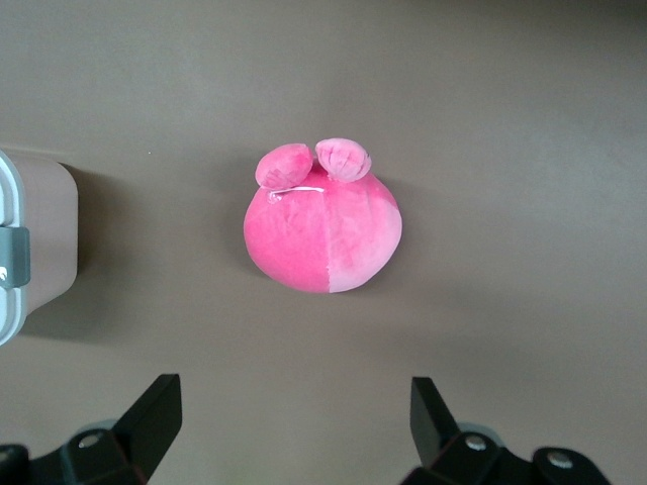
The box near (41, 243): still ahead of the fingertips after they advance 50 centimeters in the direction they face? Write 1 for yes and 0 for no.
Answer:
0
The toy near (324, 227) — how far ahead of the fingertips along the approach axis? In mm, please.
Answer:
257 millimeters in the pointing direction.
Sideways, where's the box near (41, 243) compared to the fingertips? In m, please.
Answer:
Estimate: 0.324 meters to the left.
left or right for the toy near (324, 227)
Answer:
From what I can see, right.
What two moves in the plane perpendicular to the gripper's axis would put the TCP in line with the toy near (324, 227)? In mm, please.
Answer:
It's 11 millimeters to the right and 47 millimeters up.
